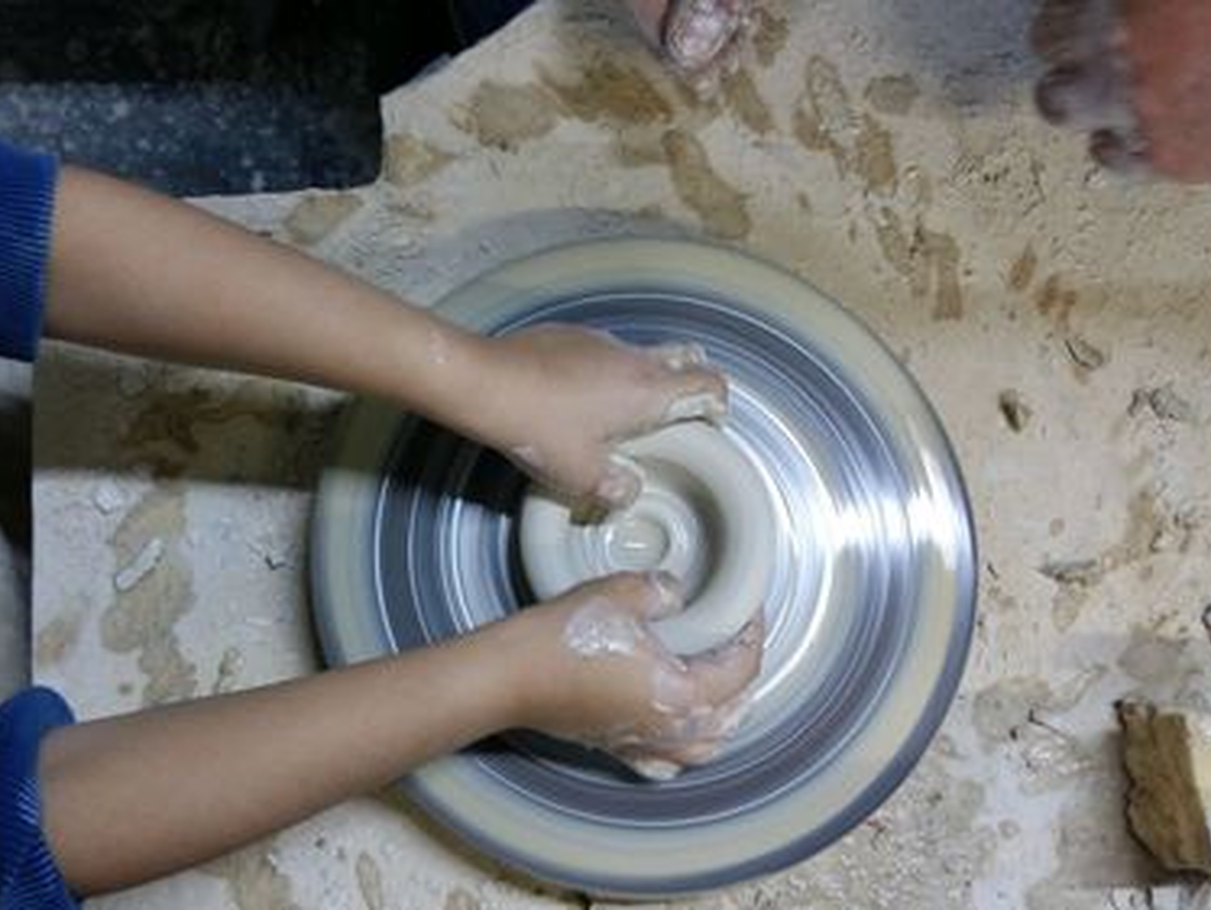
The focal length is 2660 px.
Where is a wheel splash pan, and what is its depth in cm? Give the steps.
Position in the image: (817, 610)
Edges: (312, 532), (973, 610)
Apparent span = sqrt((973 - 312)^2 + (610 - 532)^2) = 666 px
Actual span: about 31.3 cm
Distance from the camera = focal length * actual span / apparent span = 2660 * 31.3 / 666 = 125.0 cm
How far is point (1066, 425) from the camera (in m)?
1.305
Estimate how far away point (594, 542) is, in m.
1.248
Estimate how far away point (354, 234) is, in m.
1.323
